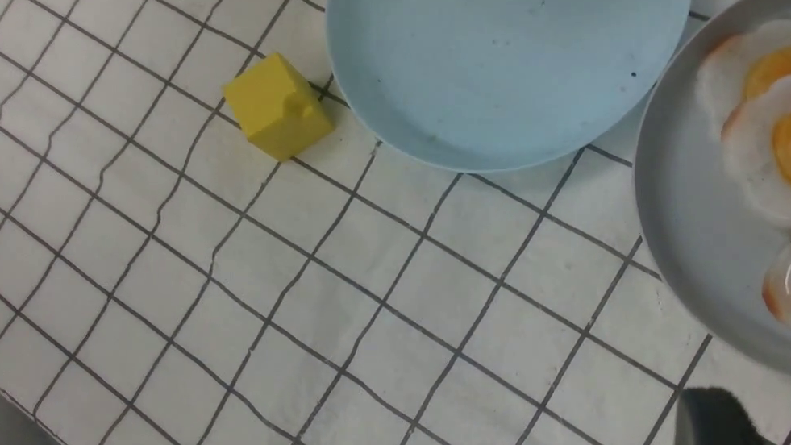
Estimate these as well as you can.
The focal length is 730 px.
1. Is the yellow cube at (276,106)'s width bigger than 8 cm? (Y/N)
N
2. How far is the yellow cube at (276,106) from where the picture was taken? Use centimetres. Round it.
37 cm
